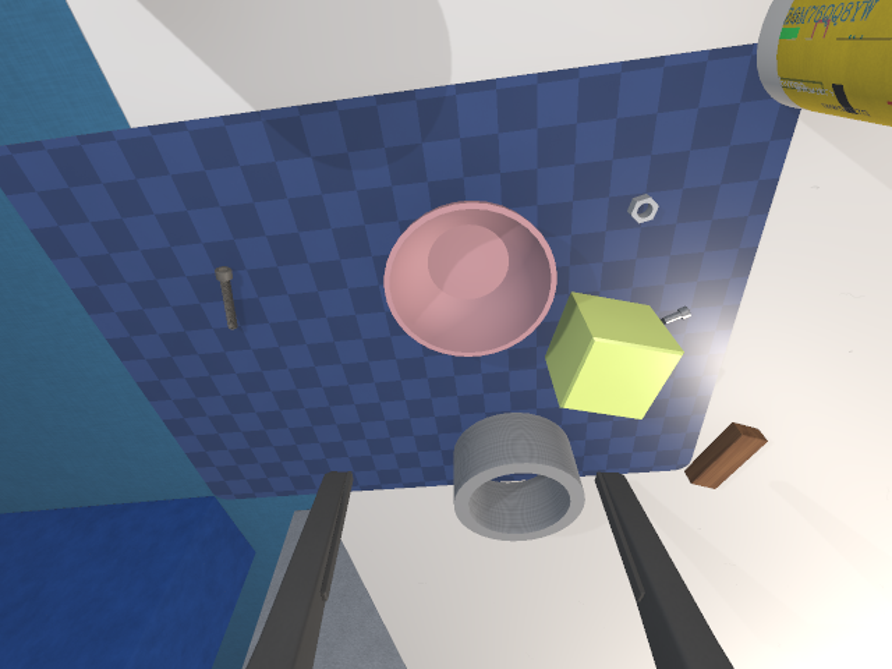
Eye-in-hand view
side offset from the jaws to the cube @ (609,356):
81 mm to the right.
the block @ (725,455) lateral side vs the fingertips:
Right.
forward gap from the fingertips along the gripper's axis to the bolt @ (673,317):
147 mm.
